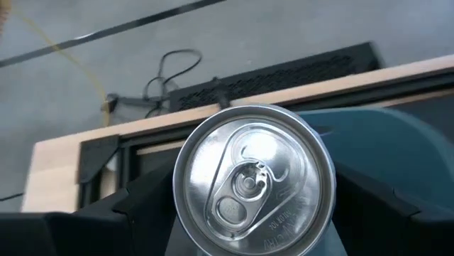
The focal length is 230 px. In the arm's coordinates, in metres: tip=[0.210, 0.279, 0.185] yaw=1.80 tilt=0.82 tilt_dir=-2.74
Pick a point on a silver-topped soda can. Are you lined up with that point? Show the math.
Silver-topped soda can: at (254, 178)
Going straight down, the gripper lands at: (250, 169)
Error right in the image ≈ 0.004 m
Error up in the image ≈ -0.010 m
Image right, in the arm's axes = (cos(yaw), sin(yaw)) = (cos(1.80), sin(1.80)) = (-0.227, 0.974)
Image up, in the arm's axes = (-sin(yaw), cos(yaw)) = (-0.974, -0.227)
Move = error right × image right + error up × image up = 0.004 × (-0.227, 0.974) + (-0.010) × (-0.974, -0.227) = (0.009, 0.006) m
Goal = tip + move = (0.210, 0.279) + (0.009, 0.006) = (0.219, 0.285) m
Distance to move = √(0.009² + 0.006²) = 0.011 m
Lined up (within 0.02 m)? 0.011 < 0.02, so yes
